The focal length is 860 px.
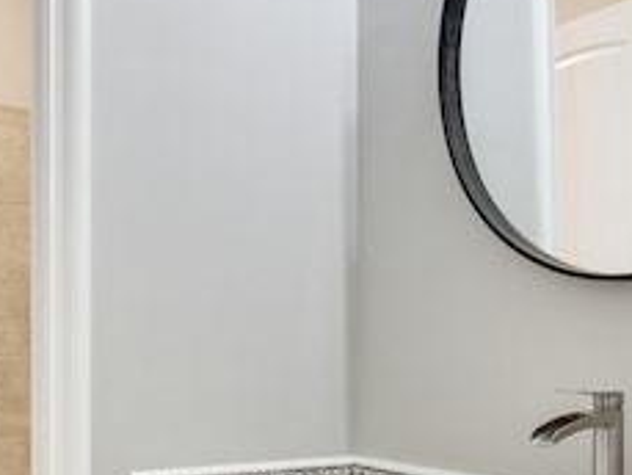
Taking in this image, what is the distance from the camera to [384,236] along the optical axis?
1.79m

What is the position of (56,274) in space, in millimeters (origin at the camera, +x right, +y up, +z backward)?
(-463, -71, -1538)

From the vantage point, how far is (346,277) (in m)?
1.85

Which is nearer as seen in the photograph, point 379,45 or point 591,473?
point 591,473

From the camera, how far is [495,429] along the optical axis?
146 centimetres

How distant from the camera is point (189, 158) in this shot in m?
1.69

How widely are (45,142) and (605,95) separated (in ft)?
3.15

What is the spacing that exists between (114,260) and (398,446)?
66 cm

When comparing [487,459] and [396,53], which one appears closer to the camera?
[487,459]

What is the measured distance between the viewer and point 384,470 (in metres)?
1.67

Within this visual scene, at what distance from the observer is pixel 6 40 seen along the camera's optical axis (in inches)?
126

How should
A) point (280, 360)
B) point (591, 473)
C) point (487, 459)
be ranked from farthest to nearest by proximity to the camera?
1. point (280, 360)
2. point (487, 459)
3. point (591, 473)

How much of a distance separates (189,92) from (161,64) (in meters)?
0.07

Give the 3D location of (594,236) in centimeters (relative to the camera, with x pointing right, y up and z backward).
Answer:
(43, 0, -132)

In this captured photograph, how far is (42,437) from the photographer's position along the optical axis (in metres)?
1.51

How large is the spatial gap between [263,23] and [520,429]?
3.16 ft

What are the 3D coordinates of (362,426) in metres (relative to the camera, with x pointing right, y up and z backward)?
(0.10, -0.40, -1.78)

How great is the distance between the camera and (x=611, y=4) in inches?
53.3

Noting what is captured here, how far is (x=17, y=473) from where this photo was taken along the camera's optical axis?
2.97 m

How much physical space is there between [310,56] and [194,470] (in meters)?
0.89

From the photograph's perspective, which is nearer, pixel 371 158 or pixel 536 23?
pixel 536 23

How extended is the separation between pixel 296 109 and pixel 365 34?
0.77 feet

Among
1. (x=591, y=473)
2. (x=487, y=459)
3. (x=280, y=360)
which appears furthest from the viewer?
(x=280, y=360)
